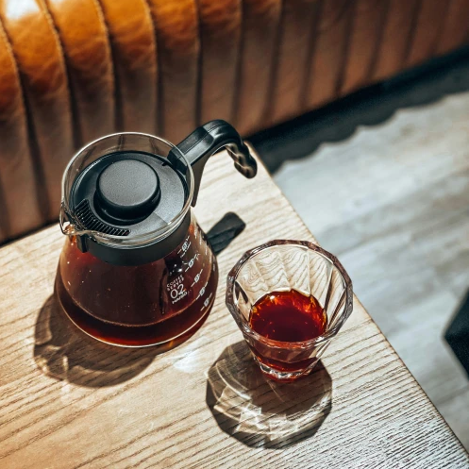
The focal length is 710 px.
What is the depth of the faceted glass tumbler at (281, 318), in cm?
65.4
